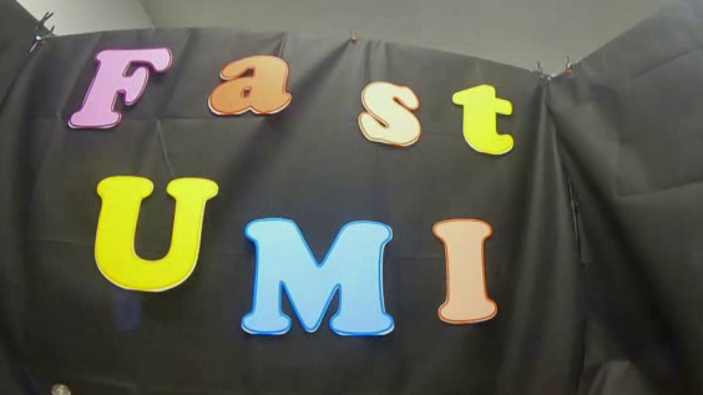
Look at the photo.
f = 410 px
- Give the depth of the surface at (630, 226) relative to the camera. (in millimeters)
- About 798 millimeters
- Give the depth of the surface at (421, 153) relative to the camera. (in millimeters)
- About 1145 millimeters
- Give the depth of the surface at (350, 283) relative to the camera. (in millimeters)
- About 969 millimeters
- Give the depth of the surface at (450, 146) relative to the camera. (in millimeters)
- About 1172 millimeters
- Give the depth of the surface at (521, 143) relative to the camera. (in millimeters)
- About 1204 millimeters
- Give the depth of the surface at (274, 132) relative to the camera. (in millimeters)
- About 1110 millimeters
